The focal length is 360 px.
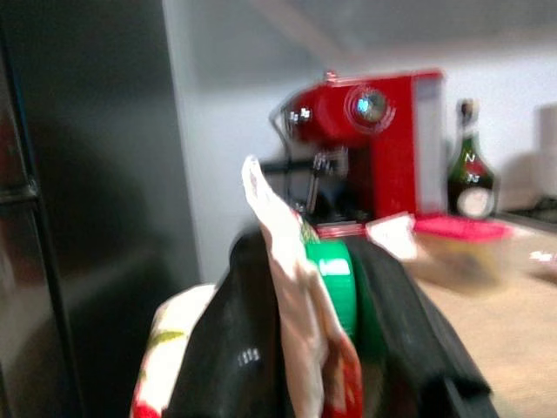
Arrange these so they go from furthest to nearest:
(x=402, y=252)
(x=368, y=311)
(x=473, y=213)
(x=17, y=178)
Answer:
1. (x=473, y=213)
2. (x=402, y=252)
3. (x=17, y=178)
4. (x=368, y=311)

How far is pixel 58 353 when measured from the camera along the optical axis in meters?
0.274

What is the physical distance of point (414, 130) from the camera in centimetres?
56.4

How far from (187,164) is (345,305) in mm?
730

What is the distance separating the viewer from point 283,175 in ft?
2.159

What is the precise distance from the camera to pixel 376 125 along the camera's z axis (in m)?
0.558

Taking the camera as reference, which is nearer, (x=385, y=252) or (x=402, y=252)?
(x=385, y=252)

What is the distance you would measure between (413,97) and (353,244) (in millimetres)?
549

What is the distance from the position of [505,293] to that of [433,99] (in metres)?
0.350

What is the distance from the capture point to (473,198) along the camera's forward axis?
686 millimetres

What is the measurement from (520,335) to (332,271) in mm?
289

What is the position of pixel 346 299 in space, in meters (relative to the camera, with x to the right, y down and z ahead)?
(0.013, 0.018, 0.070)

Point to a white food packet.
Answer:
(292, 286)

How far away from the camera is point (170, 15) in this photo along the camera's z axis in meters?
0.730

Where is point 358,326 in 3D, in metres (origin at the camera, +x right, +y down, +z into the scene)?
(0.015, 0.022, 0.069)

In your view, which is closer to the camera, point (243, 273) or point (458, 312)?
point (243, 273)

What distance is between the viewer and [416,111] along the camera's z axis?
565 millimetres

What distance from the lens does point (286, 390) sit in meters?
0.063
